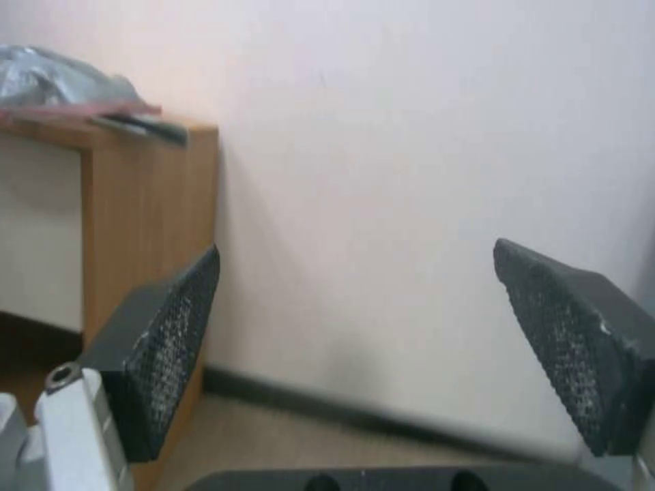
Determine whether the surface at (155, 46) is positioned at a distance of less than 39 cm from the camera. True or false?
False
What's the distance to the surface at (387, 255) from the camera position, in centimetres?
67.7 cm
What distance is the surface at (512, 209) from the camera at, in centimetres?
64.7 cm
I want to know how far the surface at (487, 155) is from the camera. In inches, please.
24.8 in
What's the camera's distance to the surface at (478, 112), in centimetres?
61.3 cm
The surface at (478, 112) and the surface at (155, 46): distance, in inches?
24.0 in
